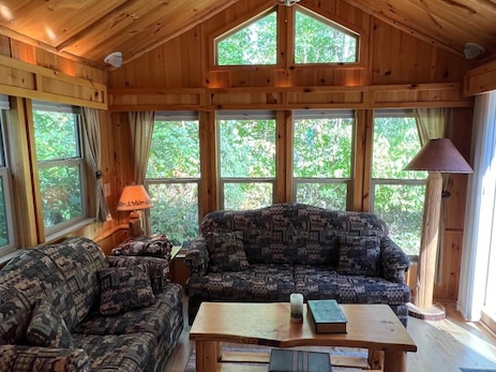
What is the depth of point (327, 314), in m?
2.398
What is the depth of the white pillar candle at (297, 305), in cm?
255.1
